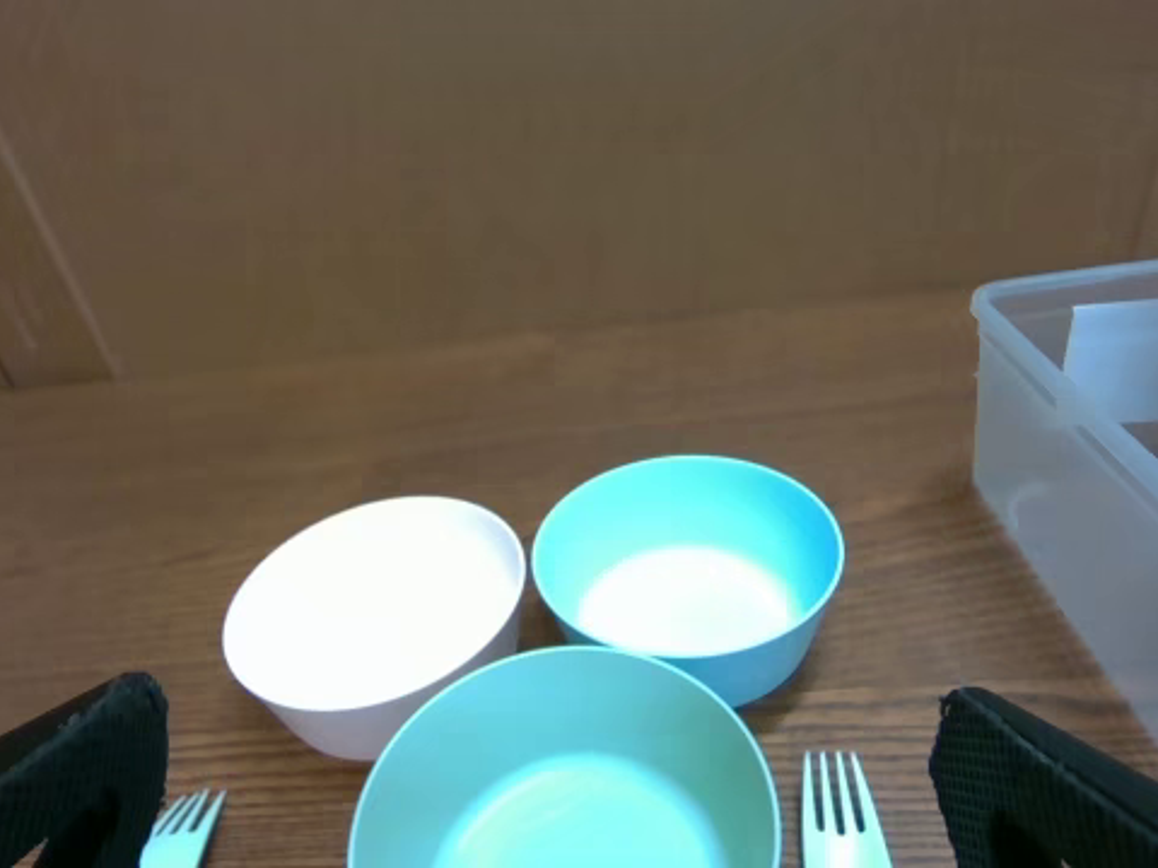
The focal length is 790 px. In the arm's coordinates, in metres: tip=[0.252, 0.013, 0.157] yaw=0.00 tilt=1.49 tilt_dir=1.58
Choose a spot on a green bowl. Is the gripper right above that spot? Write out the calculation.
Green bowl: at (580, 760)
Going straight down, the gripper lands: below the image
Error right in the image ≈ -0.012 m
Error up in the image ≈ 0.112 m
Image right, in the arm's axes = (cos(yaw), sin(yaw)) = (cos(0.00), sin(0.00)) = (1.000, 0.000)
Image up, in the arm's axes = (-sin(yaw), cos(yaw)) = (0.000, 1.000)
Move = error right × image right + error up × image up = -0.012 × (1.000, 0.000) + 0.112 × (0.000, 1.000) = (-0.012, 0.112) m
Target = tip + move = (0.252, 0.013) + (-0.012, 0.112) = (0.240, 0.125) m
Distance to move = √((-0.012)² + 0.112²) = 0.113 m
Lined up (within 0.02 m)? 0.113 ≥ 0.02, so no
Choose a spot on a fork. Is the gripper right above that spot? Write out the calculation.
Fork: at (182, 830)
Going straight down, the gripper lands: below the image
Error right in the image ≈ -0.152 m
Error up in the image ≈ 0.097 m
Image right, in the arm's axes = (cos(yaw), sin(yaw)) = (cos(0.00), sin(0.00)) = (1.000, 0.000)
Image up, in the arm's axes = (-sin(yaw), cos(yaw)) = (0.000, 1.000)
Move = error right × image right + error up × image up = -0.152 × (1.000, 0.000) + 0.097 × (0.000, 1.000) = (-0.152, 0.097) m
Target = tip + move = (0.252, 0.013) + (-0.152, 0.097) = (0.100, 0.110) m
Distance to move = √((-0.152)² + 0.097²) = 0.180 m
Lined up (within 0.02 m)? 0.180 ≥ 0.02, so no
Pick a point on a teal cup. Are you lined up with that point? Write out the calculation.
Teal cup: at (691, 543)
Going straight down, the gripper lands: below the image
Error right in the image ≈ 0.043 m
Error up in the image ≈ 0.228 m
Image right, in the arm's axes = (cos(yaw), sin(yaw)) = (cos(0.00), sin(0.00)) = (1.000, 0.000)
Image up, in the arm's axes = (-sin(yaw), cos(yaw)) = (0.000, 1.000)
Move = error right × image right + error up × image up = 0.043 × (1.000, 0.000) + 0.228 × (0.000, 1.000) = (0.043, 0.228) m
Target = tip + move = (0.252, 0.013) + (0.043, 0.228) = (0.295, 0.241) m
Distance to move = √(0.043² + 0.228²) = 0.232 m
Lined up (within 0.02 m)? 0.232 ≥ 0.02, so no
